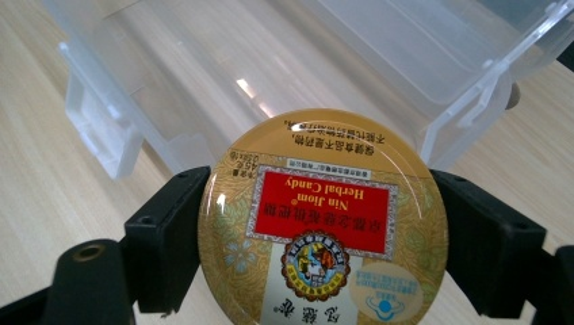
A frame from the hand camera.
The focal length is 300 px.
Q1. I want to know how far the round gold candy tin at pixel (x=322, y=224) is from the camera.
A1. 0.075 m.

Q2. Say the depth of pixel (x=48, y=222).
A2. 0.225 m.

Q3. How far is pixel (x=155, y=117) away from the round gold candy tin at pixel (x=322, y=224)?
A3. 0.233 m.

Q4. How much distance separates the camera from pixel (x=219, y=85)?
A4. 0.277 m.

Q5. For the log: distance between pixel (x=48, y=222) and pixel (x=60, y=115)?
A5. 0.094 m.

